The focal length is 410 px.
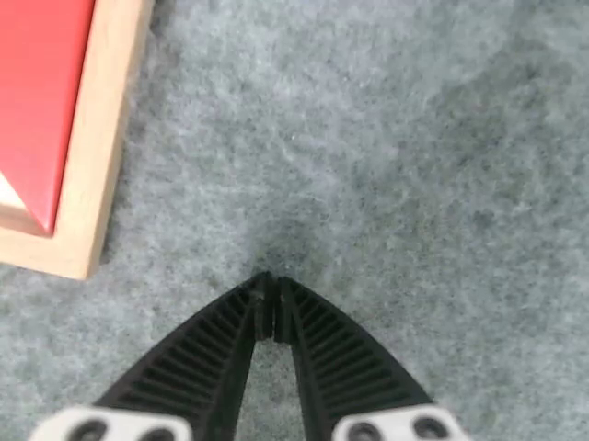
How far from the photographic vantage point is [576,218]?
0.12 metres

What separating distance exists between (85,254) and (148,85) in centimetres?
4.5

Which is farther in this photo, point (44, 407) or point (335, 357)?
point (44, 407)

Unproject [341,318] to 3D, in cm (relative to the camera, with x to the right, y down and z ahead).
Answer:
(0.9, 2.4, 10.1)

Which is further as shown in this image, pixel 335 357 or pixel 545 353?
pixel 545 353

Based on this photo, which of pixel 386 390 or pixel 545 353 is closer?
pixel 386 390

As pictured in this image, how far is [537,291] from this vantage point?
122 millimetres

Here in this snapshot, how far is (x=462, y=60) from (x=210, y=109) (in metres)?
0.07

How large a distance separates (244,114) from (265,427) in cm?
9.3

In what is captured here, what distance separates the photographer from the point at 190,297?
0.12 meters

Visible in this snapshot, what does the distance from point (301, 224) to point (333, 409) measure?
49mm

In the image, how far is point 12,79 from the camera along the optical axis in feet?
0.31

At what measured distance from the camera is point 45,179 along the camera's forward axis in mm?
99

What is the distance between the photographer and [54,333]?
0.386 ft

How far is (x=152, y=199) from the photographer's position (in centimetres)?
11.0

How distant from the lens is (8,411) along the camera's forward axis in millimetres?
123

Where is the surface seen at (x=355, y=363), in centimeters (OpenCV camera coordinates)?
(1.1, 3.1, 9.0)

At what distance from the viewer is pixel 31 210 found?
0.10 metres

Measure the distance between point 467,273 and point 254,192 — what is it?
2.56 inches

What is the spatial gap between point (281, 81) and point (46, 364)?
104 millimetres

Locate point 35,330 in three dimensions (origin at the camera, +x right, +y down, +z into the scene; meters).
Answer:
(-0.076, 0.031, 0.117)
